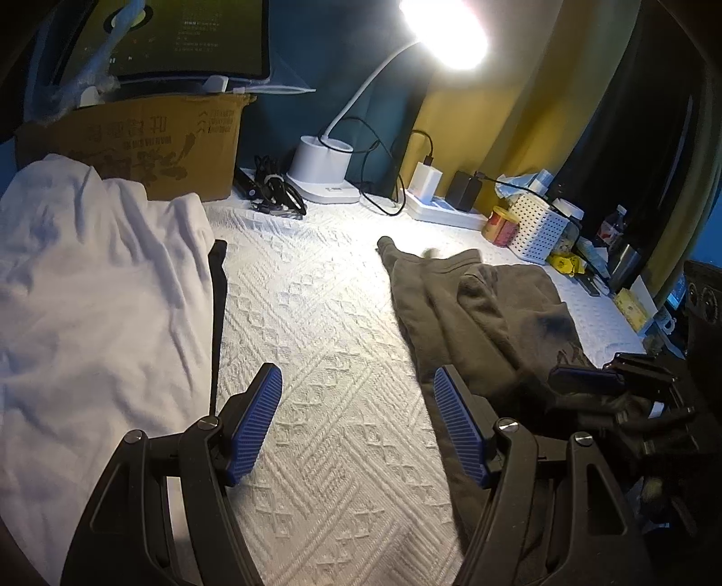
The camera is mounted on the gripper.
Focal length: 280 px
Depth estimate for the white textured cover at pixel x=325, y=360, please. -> 0.184 m.
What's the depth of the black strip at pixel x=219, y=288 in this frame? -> 0.190 m.
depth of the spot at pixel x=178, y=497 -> 0.080 m.
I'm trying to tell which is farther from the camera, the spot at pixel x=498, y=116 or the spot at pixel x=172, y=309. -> The spot at pixel x=498, y=116.
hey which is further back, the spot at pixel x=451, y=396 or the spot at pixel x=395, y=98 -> The spot at pixel x=395, y=98.
